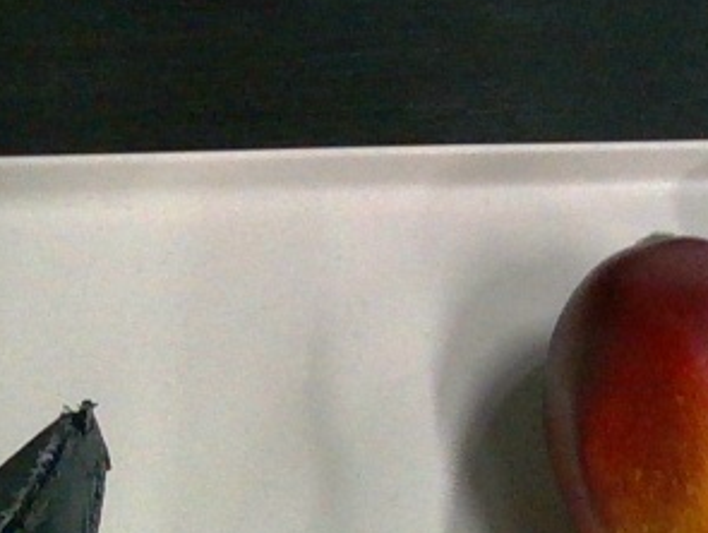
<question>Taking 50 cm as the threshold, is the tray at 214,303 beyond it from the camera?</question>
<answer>no</answer>
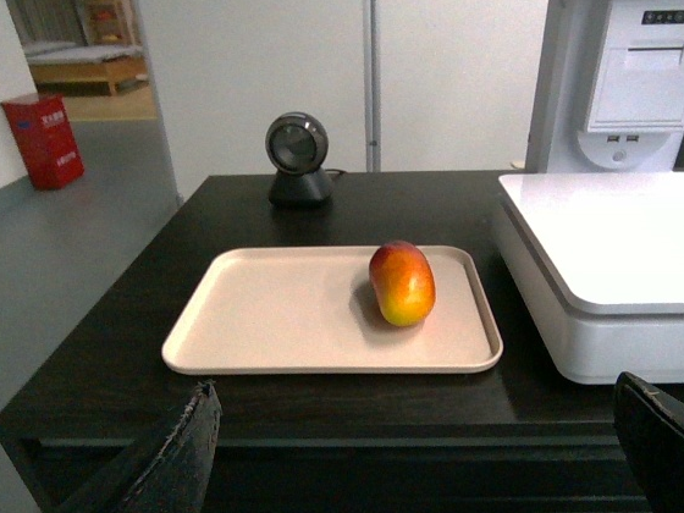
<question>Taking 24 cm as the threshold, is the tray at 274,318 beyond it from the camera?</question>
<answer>yes</answer>
